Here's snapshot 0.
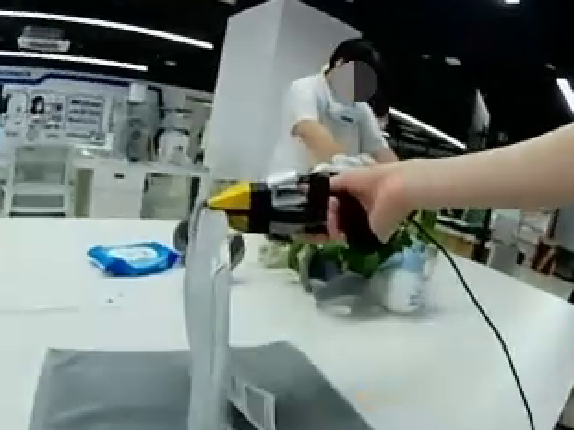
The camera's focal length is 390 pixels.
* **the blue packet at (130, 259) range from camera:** 28.8 inches
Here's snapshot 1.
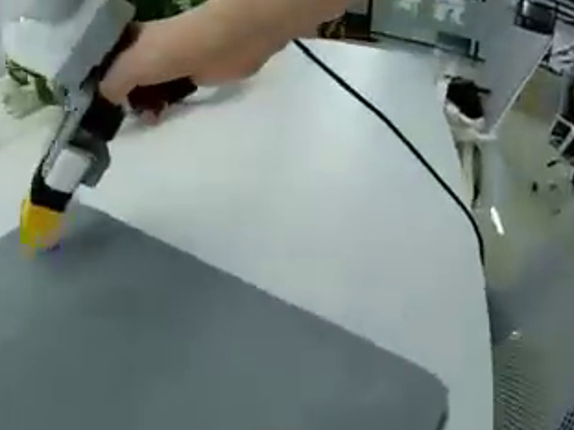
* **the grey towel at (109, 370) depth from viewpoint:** 7.5 inches
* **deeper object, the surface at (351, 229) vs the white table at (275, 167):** the white table at (275, 167)
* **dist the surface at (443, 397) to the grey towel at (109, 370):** 7.7 inches
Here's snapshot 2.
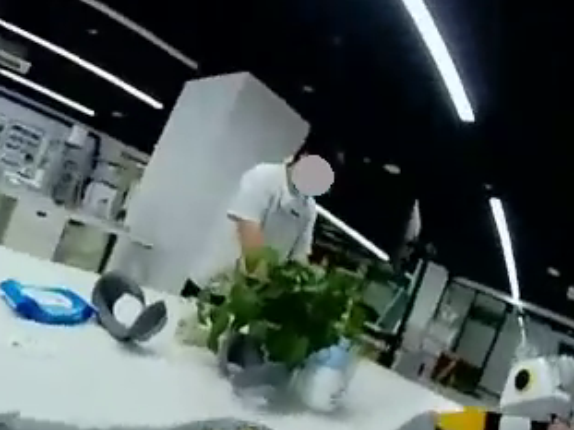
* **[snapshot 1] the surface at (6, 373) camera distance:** 6.8 inches
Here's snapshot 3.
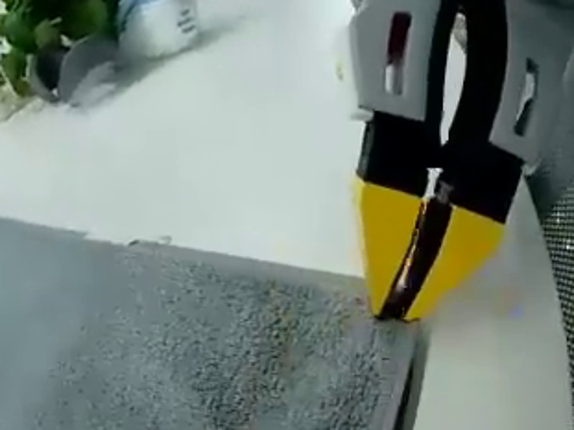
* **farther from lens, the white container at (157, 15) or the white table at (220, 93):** the white container
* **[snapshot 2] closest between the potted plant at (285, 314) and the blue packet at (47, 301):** the blue packet
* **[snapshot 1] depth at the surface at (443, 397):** 7.8 inches
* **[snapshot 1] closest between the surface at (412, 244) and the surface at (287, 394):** the surface at (287, 394)
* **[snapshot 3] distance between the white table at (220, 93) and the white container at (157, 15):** 10.5 inches
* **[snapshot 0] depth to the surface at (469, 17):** 118.8 inches
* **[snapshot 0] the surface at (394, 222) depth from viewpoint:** 14.6 inches
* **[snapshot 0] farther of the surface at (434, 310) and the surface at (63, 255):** the surface at (434, 310)
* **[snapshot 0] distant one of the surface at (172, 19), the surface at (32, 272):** the surface at (172, 19)
